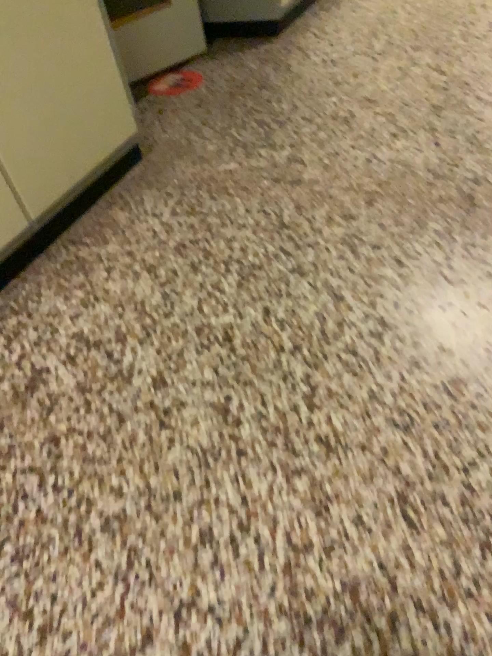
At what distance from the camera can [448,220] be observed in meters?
1.80

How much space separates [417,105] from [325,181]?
695mm

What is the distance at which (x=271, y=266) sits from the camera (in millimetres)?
1771

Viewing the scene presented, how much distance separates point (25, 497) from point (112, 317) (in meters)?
0.60

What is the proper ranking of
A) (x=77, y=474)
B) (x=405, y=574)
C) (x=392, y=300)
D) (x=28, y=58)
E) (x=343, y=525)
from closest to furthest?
(x=405, y=574), (x=343, y=525), (x=77, y=474), (x=392, y=300), (x=28, y=58)

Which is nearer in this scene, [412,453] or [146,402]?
[412,453]

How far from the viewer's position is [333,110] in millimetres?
2469

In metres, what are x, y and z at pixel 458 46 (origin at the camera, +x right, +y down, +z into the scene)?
(1.07, -1.37, 2.75)

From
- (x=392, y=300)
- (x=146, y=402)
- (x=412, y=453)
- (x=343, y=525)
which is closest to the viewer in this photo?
(x=343, y=525)

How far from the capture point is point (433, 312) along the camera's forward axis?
1.53 metres

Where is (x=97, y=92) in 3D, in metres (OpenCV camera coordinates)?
(-0.53, -0.82, 1.97)

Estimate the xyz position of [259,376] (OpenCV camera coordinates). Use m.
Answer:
(0.04, 0.15, 1.47)

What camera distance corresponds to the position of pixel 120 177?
229cm

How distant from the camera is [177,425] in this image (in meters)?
1.40

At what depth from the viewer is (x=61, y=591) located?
115cm

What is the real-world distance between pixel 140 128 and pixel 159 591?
2101 millimetres

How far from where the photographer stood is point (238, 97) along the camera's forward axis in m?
2.71

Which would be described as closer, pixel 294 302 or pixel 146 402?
pixel 146 402

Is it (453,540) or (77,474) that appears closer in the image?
(453,540)

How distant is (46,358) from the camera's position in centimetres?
164

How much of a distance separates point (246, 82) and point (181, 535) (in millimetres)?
2355

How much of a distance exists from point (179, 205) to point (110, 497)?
118cm

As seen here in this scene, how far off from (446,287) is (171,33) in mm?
2189
